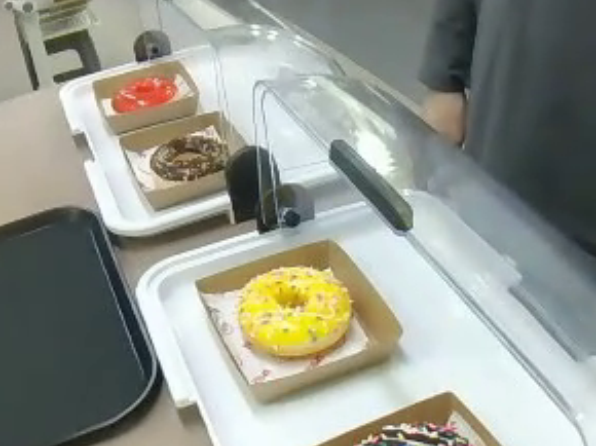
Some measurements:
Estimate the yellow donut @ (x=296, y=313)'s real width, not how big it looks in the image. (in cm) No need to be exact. 9
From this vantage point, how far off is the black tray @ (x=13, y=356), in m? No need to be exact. 0.62
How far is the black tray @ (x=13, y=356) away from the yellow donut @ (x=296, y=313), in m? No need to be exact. 0.26
